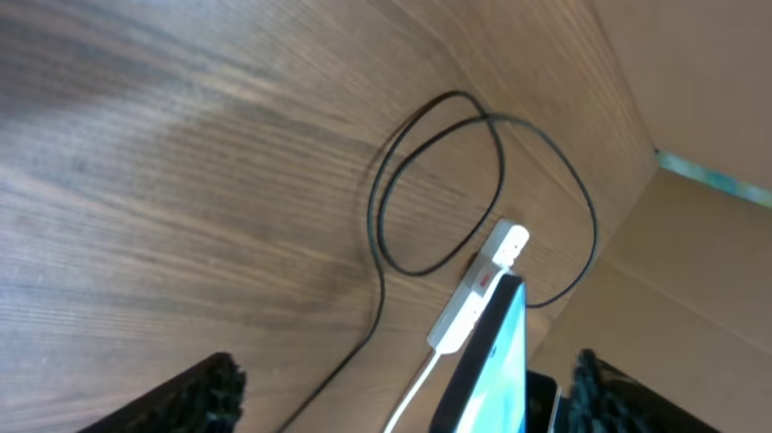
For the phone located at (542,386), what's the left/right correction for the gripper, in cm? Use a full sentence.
For the fingers to line up with the phone located at (542,386), the hand should shift 8.9 cm right.
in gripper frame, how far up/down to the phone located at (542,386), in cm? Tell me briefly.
The gripper should go 14.9 cm down.
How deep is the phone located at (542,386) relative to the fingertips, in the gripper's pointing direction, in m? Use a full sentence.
The forward distance from the fingertips along the gripper's axis to the phone located at (542,386) is 0.137 m.
